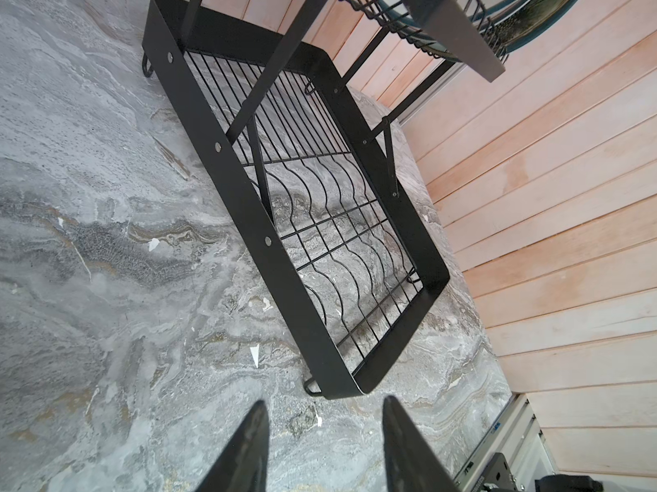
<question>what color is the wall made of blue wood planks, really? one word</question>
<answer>Pinkish</answer>
<question>I need to know which of point (246, 441) and point (579, 135) is farther from the camera.</question>
<answer>point (579, 135)</answer>
<question>I'm trying to tell which is farther from the camera, the dish rack seen at (280, 265) or point (617, 414).</question>
<answer>point (617, 414)</answer>
<question>Find the distance between point (246, 441) and the dish rack seen at (280, 265). Measure in metres. Just the number.</question>
<answer>0.182</answer>
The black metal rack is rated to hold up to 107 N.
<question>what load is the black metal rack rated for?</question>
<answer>The black metal rack is rated for up to 107 N.</answer>
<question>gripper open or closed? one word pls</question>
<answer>Open</answer>
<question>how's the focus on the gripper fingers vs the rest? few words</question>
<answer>fingers blurry, rest fairly sharp</answer>
<question>From this vantage point, how far off is point (649, 440) in metres? Just the number.</question>
<answer>0.495</answer>
